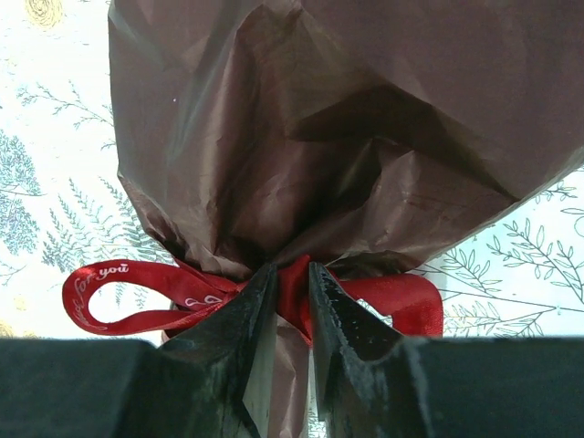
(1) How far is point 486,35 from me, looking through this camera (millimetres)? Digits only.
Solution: 101
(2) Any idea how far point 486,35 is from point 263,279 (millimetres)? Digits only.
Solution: 92
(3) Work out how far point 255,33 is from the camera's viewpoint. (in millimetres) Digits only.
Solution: 108
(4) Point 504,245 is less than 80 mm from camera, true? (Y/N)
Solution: N
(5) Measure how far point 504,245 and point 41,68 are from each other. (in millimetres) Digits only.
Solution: 293
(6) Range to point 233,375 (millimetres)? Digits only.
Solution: 62
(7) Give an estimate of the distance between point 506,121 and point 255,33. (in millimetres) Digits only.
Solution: 73
